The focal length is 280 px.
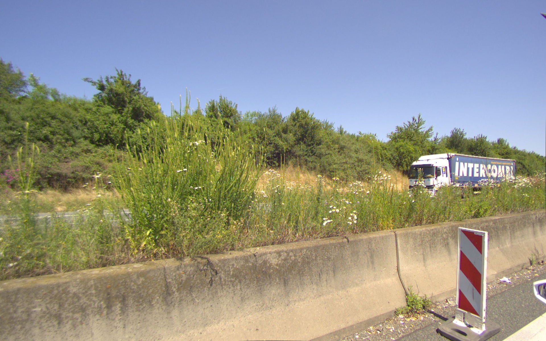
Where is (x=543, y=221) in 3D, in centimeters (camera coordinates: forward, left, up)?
(578, -553, -97)

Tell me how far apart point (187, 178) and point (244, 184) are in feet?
1.99

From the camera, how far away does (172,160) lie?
261 centimetres

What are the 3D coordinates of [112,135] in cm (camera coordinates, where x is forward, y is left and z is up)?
(2339, 1362, 302)

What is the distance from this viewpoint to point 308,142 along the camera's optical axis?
114 ft

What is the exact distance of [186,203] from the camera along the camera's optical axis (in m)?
2.81

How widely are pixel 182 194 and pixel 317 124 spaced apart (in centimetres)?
3360

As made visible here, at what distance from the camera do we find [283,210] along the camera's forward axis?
3531mm

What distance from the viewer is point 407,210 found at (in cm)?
428

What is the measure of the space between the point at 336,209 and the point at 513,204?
448cm

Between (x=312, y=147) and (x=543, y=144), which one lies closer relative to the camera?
(x=543, y=144)

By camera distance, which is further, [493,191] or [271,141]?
[271,141]

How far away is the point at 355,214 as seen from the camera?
11.9 ft

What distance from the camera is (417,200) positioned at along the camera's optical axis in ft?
14.0

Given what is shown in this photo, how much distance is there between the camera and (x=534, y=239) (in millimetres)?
5301

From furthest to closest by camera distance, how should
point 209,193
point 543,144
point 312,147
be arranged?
point 312,147
point 543,144
point 209,193

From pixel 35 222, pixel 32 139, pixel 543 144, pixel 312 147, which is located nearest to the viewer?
pixel 35 222

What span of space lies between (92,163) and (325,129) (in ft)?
88.0

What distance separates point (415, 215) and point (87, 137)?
85.7 feet

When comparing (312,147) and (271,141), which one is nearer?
(271,141)

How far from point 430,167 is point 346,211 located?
27.4 metres

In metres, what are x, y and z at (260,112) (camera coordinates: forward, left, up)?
(32.77, 1.77, 6.70)

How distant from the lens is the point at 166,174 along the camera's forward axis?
9.12 feet
